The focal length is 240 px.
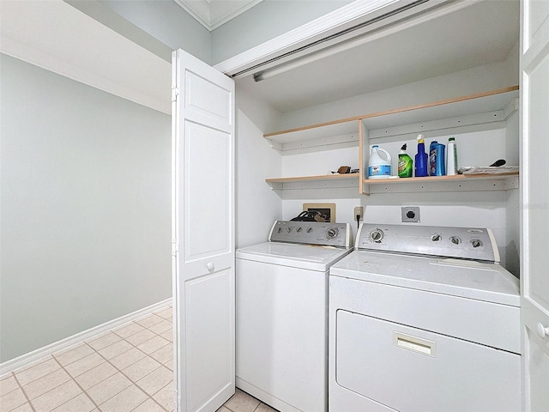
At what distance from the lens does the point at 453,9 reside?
44.4 inches

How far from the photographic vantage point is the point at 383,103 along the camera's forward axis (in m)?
1.97

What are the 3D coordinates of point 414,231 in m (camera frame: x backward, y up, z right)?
(-1.65, -0.17, 0.96)

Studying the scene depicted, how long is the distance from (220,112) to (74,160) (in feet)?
5.56

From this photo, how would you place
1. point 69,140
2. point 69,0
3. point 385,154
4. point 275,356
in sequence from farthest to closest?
point 69,140 > point 385,154 > point 275,356 > point 69,0

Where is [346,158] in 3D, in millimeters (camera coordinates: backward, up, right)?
(-2115, 417, 636)

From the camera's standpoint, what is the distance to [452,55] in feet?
5.01

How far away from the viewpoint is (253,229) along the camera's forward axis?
205cm

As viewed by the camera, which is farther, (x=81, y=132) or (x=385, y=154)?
(x=81, y=132)

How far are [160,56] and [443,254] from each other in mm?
2111

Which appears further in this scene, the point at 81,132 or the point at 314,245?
the point at 81,132

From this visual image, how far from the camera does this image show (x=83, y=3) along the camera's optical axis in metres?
1.06

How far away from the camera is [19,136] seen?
6.48 ft

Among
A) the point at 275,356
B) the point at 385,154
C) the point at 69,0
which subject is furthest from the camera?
the point at 385,154

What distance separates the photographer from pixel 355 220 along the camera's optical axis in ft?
6.70

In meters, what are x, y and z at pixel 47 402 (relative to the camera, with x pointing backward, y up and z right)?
(-1.63, -1.33, -1.53)

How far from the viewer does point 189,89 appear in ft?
4.58

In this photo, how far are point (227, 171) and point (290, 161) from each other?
93cm

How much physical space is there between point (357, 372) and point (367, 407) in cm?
17

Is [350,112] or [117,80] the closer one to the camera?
[350,112]

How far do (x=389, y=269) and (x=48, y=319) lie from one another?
2.82 m

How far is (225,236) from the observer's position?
5.39 feet

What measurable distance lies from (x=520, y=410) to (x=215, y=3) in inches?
101
